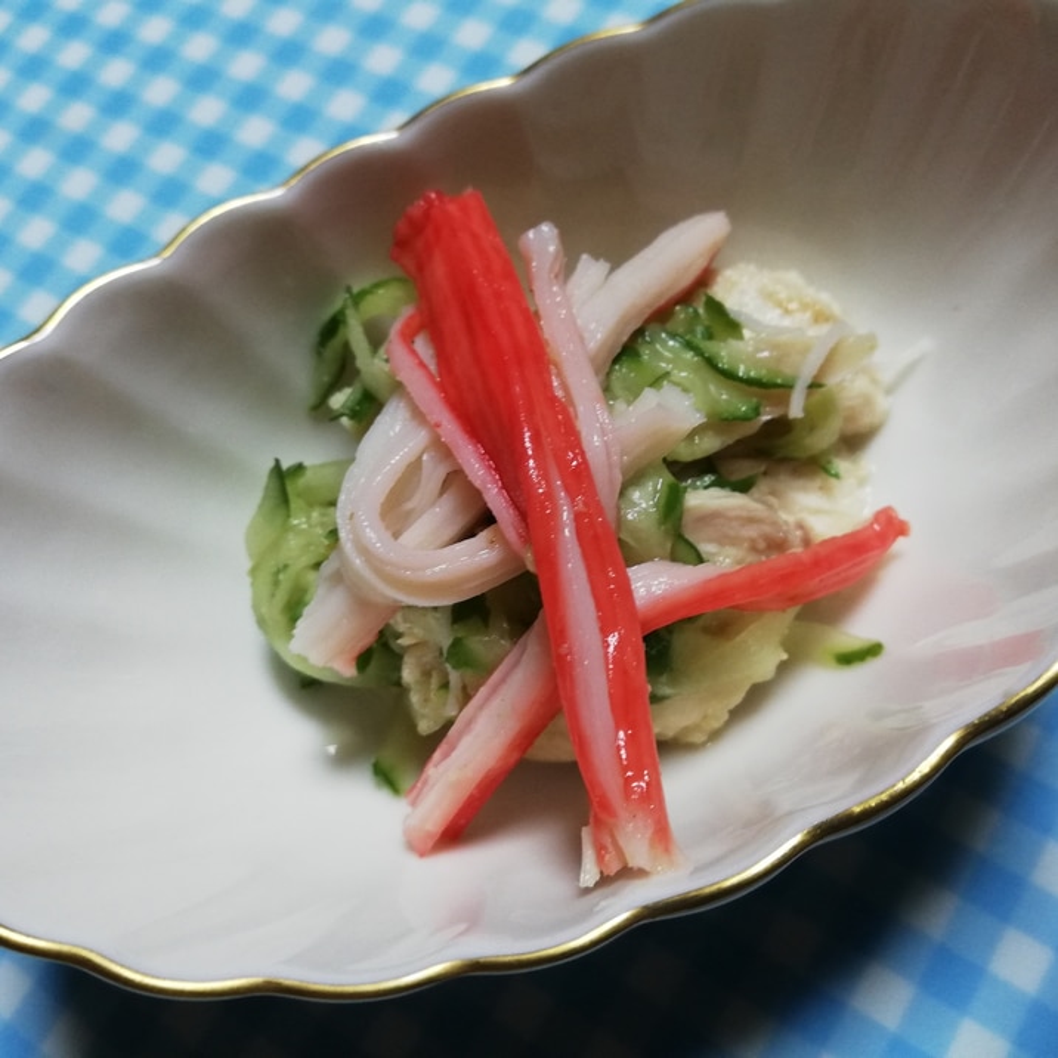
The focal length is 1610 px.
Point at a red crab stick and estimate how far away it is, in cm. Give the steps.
Pixel: (553, 516)
Edge pixels: (441, 197), (659, 865)
Span in the image = √((659 - 441)² + (865 - 197)²) = 703 px
True span ≈ 7.2 cm
Depth = focal length · true span / span in the image = 1610 · 7.2 / 703 = 16.5 cm
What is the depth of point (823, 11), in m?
0.187
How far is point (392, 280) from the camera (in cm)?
19.5
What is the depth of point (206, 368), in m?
0.193
